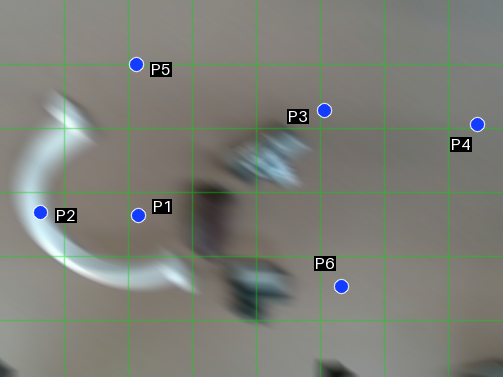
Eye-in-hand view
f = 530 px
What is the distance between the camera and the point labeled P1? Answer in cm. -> 46.3
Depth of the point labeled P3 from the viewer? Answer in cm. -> 43.4
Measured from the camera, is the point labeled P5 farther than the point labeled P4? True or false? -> false
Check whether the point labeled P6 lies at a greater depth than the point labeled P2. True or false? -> true
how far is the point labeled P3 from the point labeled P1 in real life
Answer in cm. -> 18.4
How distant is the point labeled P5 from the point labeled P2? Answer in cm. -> 15.5
